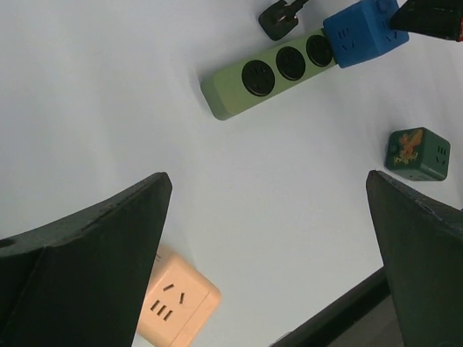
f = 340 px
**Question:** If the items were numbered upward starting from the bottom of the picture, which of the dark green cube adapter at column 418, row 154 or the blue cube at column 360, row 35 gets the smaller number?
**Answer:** The dark green cube adapter

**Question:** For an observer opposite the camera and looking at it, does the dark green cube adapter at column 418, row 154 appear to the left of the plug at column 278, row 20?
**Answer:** Yes

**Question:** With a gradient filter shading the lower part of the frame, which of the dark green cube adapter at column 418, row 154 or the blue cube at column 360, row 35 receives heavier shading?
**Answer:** The dark green cube adapter

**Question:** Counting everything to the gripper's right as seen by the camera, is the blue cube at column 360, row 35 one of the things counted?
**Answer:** Yes

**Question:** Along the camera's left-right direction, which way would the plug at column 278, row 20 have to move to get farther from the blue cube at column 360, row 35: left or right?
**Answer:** Left

